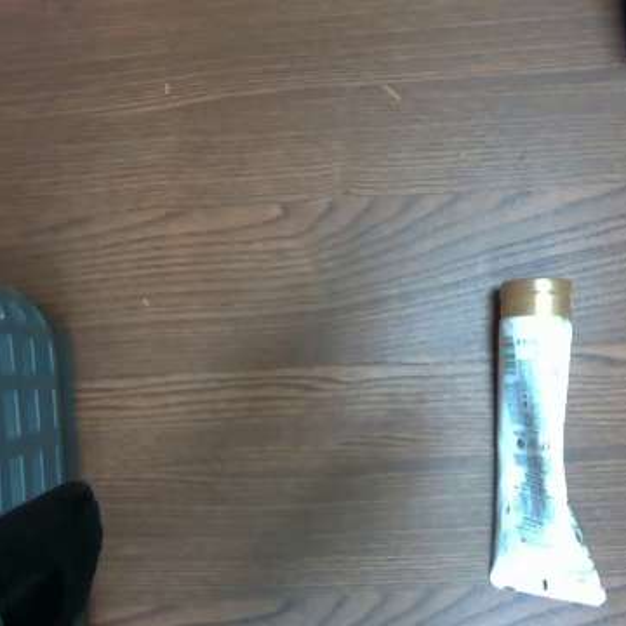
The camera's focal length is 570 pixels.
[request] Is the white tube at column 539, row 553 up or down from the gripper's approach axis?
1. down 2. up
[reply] 1
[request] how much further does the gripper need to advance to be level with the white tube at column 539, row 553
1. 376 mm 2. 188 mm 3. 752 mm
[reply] 2
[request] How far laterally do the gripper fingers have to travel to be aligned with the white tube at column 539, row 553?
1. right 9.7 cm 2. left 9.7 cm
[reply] 1
